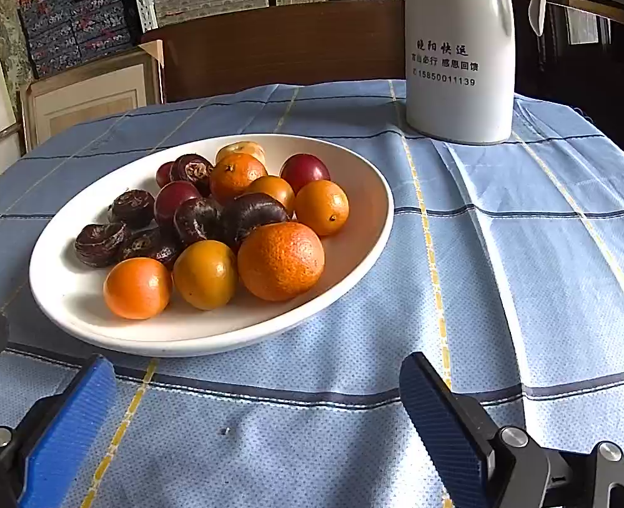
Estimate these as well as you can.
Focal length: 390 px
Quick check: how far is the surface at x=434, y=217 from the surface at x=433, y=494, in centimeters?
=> Around 20.6 centimeters
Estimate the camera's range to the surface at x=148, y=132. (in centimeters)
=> Around 51.9 centimeters
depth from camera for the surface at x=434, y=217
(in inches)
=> Around 11.3 inches
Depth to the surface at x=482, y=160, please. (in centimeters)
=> Around 36.7 centimeters
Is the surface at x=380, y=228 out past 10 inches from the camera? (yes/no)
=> No
